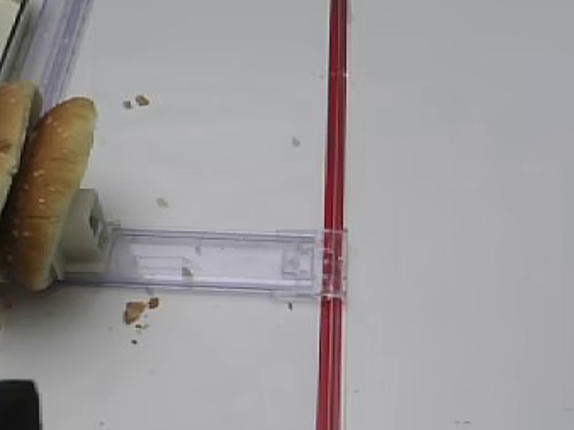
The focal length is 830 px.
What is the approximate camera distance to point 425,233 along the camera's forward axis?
426mm

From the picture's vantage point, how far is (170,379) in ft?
1.234

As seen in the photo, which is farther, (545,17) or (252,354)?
(545,17)

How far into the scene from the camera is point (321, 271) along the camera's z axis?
0.412 m

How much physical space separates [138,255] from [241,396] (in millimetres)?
93

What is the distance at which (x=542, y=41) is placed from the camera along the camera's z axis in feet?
1.699

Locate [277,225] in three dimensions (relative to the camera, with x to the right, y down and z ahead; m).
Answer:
(-0.005, 0.005, 0.429)

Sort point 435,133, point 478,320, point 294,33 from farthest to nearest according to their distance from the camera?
point 294,33
point 435,133
point 478,320

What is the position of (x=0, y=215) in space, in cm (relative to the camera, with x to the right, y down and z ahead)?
(-11.7, 0.0, 34.4)

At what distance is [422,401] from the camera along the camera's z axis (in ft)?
1.212

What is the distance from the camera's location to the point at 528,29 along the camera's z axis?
1.721ft

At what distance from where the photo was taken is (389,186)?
1.463ft

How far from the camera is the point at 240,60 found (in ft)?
1.662

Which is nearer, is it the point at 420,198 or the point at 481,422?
the point at 481,422

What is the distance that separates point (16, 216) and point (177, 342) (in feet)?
0.311

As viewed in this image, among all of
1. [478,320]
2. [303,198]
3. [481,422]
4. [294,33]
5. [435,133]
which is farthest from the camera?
[294,33]

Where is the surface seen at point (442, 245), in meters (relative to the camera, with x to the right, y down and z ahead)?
(0.080, 0.016, 0.422)

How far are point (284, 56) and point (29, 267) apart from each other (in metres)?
0.223

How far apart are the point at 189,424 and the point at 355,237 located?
0.127m

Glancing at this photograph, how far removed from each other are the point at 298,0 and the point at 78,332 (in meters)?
0.267

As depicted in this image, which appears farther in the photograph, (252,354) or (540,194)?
(540,194)

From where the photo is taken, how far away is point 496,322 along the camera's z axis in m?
0.395
